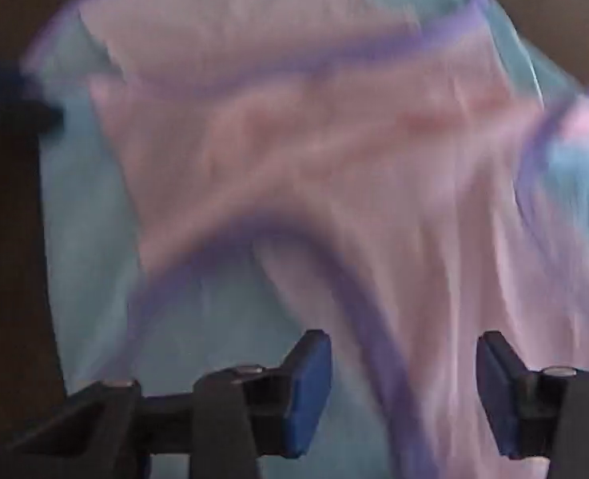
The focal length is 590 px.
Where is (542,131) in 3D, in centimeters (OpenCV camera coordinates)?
(10.8, -4.7, 24.3)

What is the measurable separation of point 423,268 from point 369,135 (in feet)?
0.24

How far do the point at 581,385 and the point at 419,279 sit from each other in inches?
4.60

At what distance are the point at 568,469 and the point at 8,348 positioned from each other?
0.628 ft

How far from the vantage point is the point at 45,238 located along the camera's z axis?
22.8 cm

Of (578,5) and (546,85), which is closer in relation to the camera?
(546,85)

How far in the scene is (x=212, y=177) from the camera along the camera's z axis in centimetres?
23.9

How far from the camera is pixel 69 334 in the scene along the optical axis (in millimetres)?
198

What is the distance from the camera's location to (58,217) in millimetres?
233

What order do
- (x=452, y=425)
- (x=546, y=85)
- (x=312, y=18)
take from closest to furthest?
(x=452, y=425), (x=546, y=85), (x=312, y=18)

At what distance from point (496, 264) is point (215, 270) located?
0.10 meters

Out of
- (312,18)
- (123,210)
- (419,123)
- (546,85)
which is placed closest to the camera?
(123,210)

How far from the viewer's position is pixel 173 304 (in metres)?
0.20

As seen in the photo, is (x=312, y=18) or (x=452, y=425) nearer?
(x=452, y=425)

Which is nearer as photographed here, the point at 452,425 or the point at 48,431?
the point at 48,431

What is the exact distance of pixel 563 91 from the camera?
0.28 metres

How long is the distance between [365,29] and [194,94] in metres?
0.10

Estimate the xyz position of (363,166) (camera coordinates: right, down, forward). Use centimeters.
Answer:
(2.7, -2.9, 23.6)

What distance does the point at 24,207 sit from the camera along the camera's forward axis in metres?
0.24

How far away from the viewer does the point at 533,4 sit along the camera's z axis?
361 mm

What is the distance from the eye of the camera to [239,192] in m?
0.23

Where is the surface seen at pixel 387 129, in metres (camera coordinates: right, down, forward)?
(0.040, -0.048, 0.253)

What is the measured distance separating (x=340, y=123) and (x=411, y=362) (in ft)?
0.39
